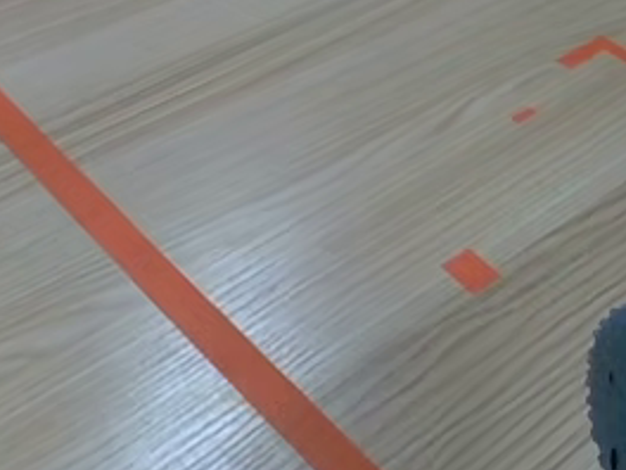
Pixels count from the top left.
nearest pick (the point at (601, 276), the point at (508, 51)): the point at (601, 276)
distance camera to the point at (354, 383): 38 cm
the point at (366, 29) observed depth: 55 cm
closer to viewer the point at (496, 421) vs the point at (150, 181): the point at (496, 421)
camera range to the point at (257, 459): 35 cm
